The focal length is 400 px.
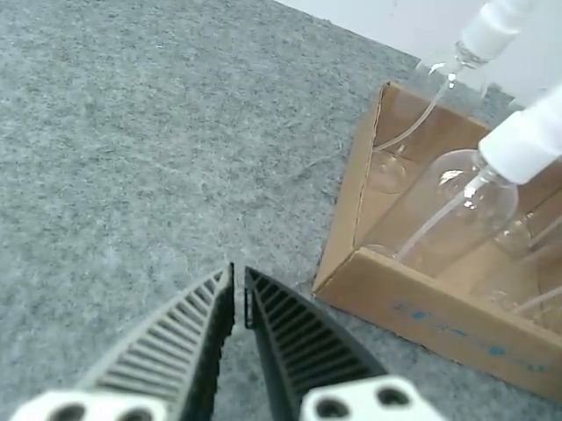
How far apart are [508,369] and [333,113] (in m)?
0.22

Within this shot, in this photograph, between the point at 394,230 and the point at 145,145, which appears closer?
the point at 394,230

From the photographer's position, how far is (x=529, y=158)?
0.473 ft

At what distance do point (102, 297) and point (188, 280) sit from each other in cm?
4.1

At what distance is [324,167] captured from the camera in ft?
0.95

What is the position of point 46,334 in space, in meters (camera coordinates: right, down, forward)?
(-0.103, 0.055, 0.176)

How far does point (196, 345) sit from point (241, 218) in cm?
15.2

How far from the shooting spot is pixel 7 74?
0.832ft

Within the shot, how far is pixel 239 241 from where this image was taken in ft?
0.76

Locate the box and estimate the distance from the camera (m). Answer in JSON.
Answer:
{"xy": [421, 307], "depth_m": 0.194}

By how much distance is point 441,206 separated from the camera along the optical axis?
6.90 inches

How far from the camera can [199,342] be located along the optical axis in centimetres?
9.2

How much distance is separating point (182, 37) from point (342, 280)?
246 millimetres

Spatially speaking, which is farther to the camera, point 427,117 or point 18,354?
point 427,117

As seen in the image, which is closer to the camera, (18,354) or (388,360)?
(18,354)

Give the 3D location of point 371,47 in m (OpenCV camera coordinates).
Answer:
(0.093, -0.169, 0.412)

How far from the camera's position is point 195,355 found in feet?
0.29

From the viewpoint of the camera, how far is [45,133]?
23.6 cm
